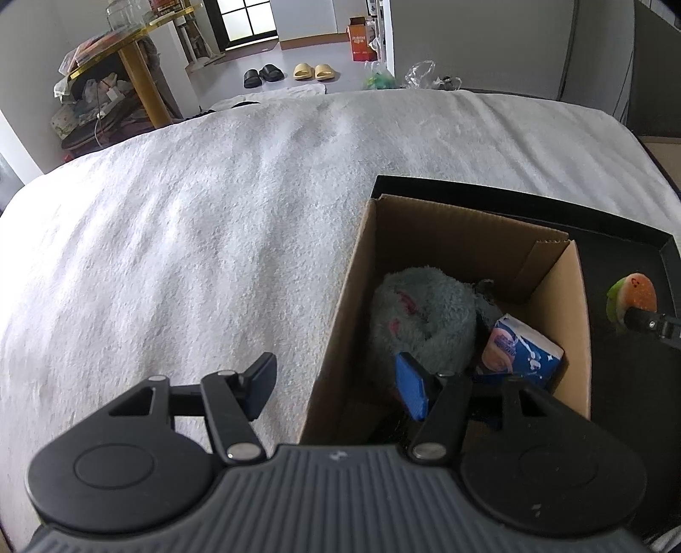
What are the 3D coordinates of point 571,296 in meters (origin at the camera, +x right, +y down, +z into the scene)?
(0.146, 0.009, 0.156)

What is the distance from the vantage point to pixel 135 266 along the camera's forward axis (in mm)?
343

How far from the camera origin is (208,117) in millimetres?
523

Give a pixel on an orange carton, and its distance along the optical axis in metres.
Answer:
[362,38], 1.453 metres

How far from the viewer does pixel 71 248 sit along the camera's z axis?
1.291ft

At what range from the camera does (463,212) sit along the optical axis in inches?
7.30

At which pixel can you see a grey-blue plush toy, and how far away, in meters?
(421, 319), 0.185 meters

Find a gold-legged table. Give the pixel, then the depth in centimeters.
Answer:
(127, 55), 63.0 centimeters

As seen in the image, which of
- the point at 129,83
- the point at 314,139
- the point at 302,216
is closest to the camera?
the point at 302,216

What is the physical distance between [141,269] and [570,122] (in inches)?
27.75

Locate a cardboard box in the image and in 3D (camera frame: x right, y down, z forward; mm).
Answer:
[353,297], at (9, 9, 177)

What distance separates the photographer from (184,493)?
44 mm

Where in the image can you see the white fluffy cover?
(191, 221)

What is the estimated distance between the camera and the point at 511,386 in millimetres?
83

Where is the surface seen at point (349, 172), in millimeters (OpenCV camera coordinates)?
(16, -134, 370)

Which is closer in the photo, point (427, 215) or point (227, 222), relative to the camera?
point (427, 215)

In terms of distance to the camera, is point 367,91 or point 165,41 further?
point 165,41

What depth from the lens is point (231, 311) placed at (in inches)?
10.97

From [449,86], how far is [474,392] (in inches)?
55.29

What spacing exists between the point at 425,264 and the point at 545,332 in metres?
0.104

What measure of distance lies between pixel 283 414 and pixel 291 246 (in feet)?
0.543

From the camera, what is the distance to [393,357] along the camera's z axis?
0.168m
